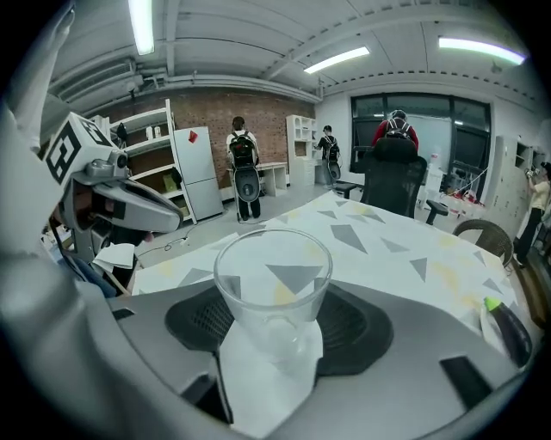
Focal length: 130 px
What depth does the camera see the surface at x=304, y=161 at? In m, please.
About 3.03 metres.
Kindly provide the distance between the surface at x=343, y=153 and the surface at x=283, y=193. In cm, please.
About 213 centimetres.
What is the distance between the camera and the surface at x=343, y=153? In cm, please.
About 327 centimetres.
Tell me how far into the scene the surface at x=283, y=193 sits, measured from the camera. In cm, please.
About 306 centimetres.
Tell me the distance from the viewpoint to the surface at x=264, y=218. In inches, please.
About 81 inches.
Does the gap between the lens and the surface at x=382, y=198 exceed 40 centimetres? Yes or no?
Yes.
